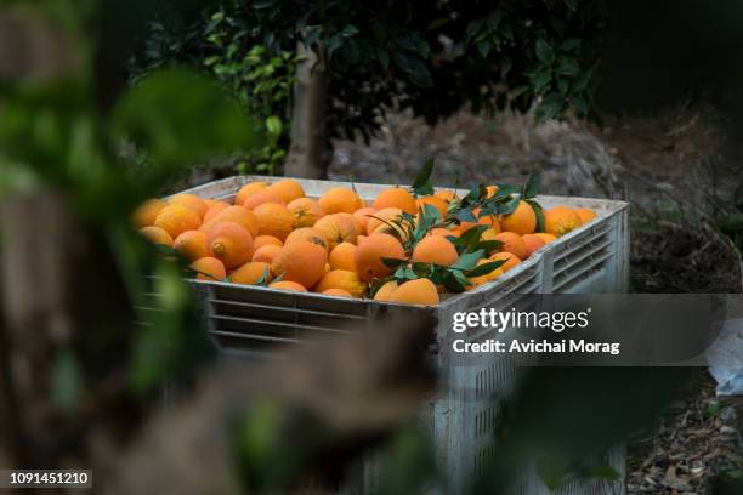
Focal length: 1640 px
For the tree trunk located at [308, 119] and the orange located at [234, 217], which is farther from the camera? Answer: the tree trunk
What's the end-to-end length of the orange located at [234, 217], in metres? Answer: 0.10 metres
